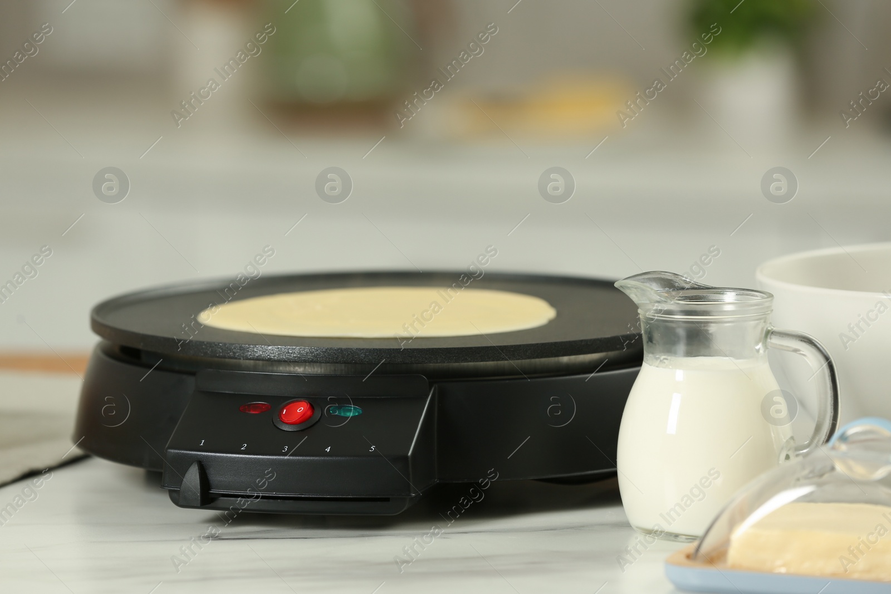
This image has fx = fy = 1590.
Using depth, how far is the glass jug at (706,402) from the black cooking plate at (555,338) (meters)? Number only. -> 0.123
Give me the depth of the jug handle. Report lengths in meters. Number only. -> 0.749
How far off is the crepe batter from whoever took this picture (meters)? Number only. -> 0.939
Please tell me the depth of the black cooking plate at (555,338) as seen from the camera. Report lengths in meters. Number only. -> 0.845
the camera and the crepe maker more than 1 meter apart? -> no
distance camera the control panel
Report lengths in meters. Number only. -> 0.783
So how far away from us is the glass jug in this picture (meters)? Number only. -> 0.743
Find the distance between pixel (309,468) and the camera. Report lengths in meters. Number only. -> 0.776
